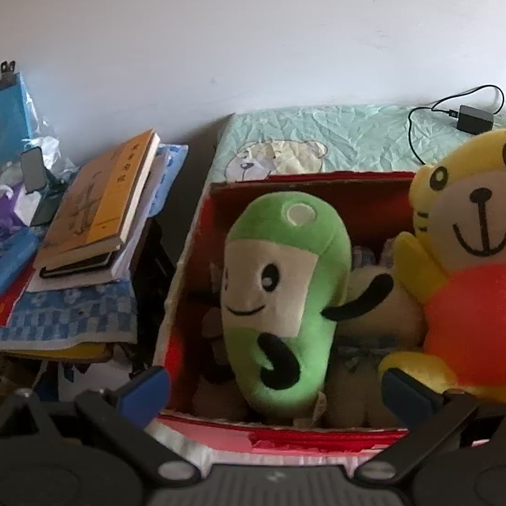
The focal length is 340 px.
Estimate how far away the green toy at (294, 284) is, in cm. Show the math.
True size ≈ 10.5 cm
Endpoints: (235, 376), (339, 215)
Apparent size = √((339 − 235)² + (376 − 215)²) = 192 px
Distance from the camera = focal length × true size / apparent size = 340 × 10.5 / 192 = 18.6 cm
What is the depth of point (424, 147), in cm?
47.3
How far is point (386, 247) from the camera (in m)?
0.27
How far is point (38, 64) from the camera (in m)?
0.45
